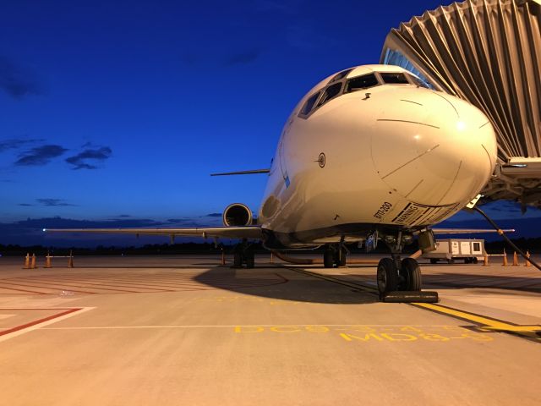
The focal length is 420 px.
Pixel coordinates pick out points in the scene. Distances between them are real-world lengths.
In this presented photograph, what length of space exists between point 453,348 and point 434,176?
112 inches

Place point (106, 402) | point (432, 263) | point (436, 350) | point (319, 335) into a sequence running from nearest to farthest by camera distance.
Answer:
point (106, 402)
point (436, 350)
point (319, 335)
point (432, 263)

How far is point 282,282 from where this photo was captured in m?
12.6

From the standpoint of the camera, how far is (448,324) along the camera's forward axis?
5.63 m

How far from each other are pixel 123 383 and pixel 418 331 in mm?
3569

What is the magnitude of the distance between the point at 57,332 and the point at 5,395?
2.36 m

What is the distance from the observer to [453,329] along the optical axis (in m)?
5.28

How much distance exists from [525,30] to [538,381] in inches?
654

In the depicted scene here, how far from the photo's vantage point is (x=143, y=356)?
4.05 metres

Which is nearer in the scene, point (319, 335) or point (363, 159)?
point (319, 335)

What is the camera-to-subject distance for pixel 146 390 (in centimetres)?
308

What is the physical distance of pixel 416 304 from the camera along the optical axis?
753 cm

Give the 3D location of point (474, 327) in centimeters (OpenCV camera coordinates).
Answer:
(265, 162, 539)

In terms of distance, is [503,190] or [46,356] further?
[503,190]

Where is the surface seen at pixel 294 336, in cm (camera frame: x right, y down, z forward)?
(28, 157, 492)

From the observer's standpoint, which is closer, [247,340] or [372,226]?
[247,340]

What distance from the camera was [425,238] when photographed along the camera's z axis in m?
8.22

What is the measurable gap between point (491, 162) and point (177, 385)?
5.96 meters

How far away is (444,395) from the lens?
2938mm

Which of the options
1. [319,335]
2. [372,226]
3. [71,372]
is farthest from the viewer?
[372,226]

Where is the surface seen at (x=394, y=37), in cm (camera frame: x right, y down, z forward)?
(556, -742, 1869)

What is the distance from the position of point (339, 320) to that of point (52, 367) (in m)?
3.68

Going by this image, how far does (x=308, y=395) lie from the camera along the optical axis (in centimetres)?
297
